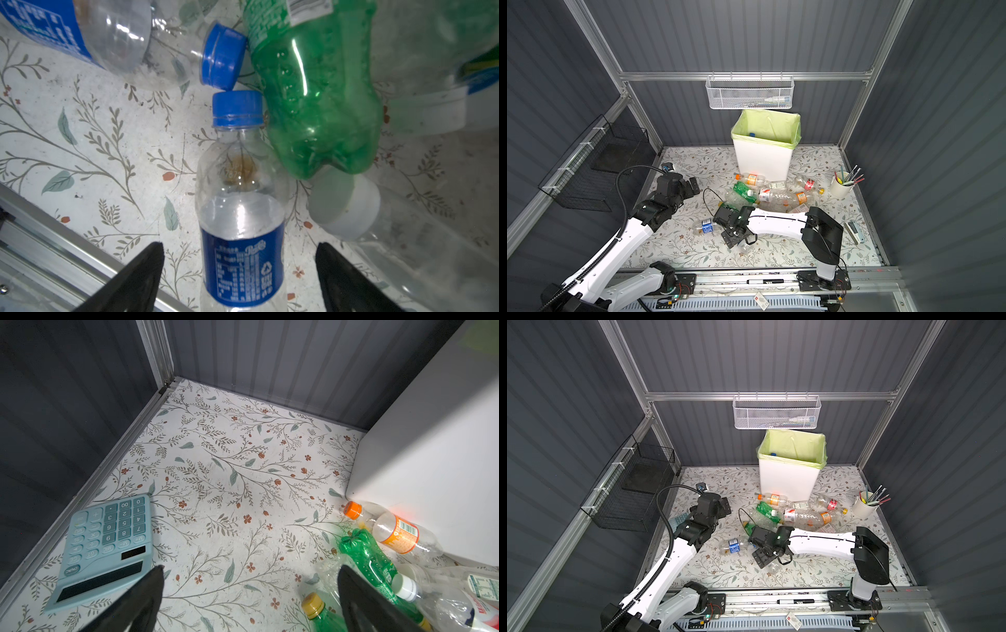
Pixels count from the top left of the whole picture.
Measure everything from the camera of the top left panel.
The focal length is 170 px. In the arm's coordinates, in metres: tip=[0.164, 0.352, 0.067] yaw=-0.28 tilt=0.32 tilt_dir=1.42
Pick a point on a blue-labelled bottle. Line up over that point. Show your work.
Blue-labelled bottle: pixel (240, 213)
Where the gripper would land: (238, 251)
Gap right in the picture ≈ 0.000 m
Gap up in the picture ≈ 0.021 m
Picture right, in the arm's axes = (cos(yaw), sin(yaw)) = (cos(-0.28), sin(-0.28)) = (0.961, -0.276)
Picture up, in the arm's axes = (-sin(yaw), cos(yaw)) = (0.276, 0.961)
Move = gap right * picture right + gap up * picture up = 0.000 * (0.961, -0.276) + 0.021 * (0.276, 0.961) = (0.006, 0.020) m
New position = tip + move = (0.164, 0.352) + (0.006, 0.020) = (0.170, 0.372) m
Distance to move = sqrt(0.006^2 + 0.020^2) = 0.021 m
Lined up before the move (within 0.02 m)? 0.021 >= 0.02, so no
